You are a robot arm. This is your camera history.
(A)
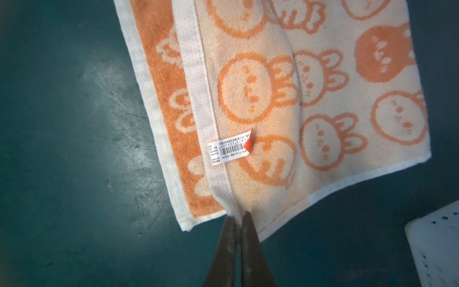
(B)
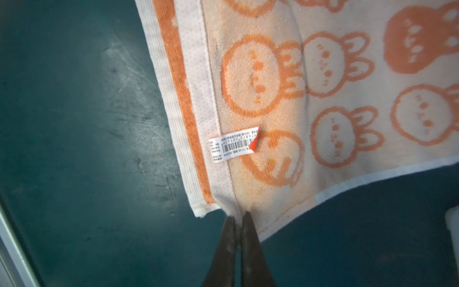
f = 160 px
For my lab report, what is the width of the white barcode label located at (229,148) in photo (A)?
0.6 inches.
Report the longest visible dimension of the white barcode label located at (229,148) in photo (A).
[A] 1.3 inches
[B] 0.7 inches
A
